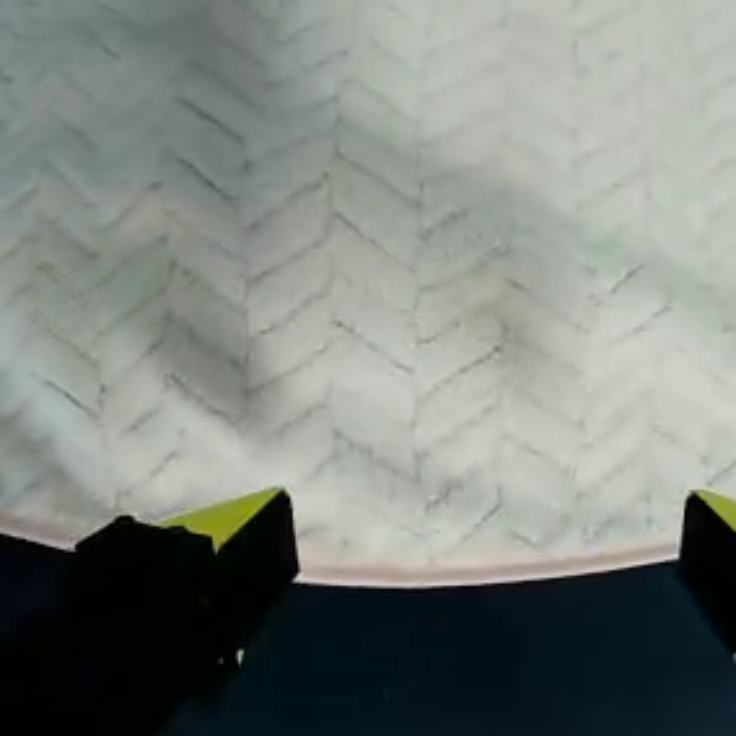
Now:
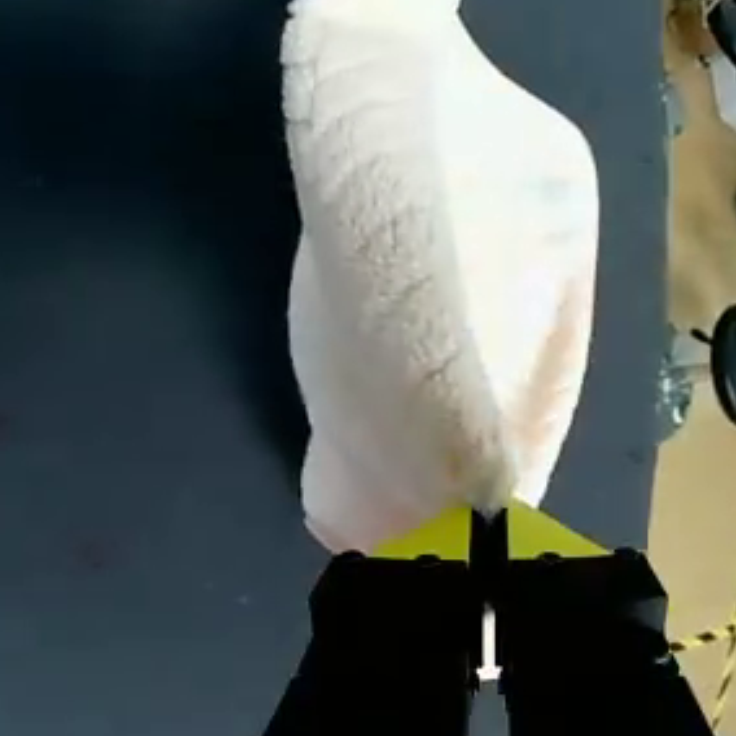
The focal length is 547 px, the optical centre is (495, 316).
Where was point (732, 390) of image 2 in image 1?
out of view
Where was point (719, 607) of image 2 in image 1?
out of view
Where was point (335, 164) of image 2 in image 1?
moved
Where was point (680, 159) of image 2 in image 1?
out of view
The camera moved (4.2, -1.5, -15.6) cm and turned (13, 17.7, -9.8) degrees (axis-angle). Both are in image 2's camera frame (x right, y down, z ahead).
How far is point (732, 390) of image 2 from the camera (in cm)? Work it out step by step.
In image 1: out of view, so can't triangulate
Depth ≈ 114.7 cm
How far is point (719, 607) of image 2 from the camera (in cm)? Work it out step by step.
In image 1: out of view, so can't triangulate
Depth ≈ 154.9 cm
